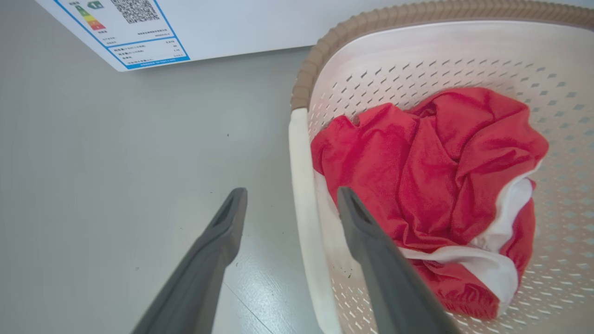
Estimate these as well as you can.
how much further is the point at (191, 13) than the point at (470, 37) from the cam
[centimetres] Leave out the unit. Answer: 2.6
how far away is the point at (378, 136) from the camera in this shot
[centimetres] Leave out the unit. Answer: 23.0
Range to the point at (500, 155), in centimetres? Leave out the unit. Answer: 17.8
